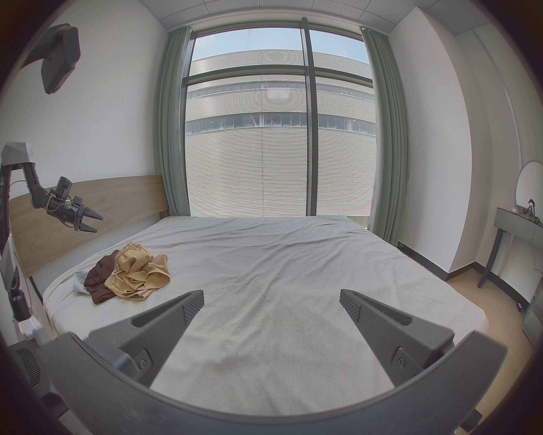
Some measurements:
Question: How far would I have to move to get from point (197,232) to point (286,210) in a straight line?
[A] 0.60m
[B] 0.23m
[C] 0.96m
[D] 0.37m
Answer: C

Question: How far would I have to move to get from point (226,184) to point (378,254) in a straight line?
[A] 0.81m
[B] 1.50m
Answer: B

Question: How far would I have to move to get from point (302,127) to point (360,217) in a straight line?
[A] 1.18m
[B] 2.20m
[C] 7.60m
[D] 4.09m
Answer: A

Question: Camera-to-point (197,232) range?
[A] 1.04m
[B] 2.21m
Answer: A

Question: Report the depth value at point (378,254).
[A] 0.67m
[B] 0.08m
[C] 0.16m
[D] 0.32m
Answer: A

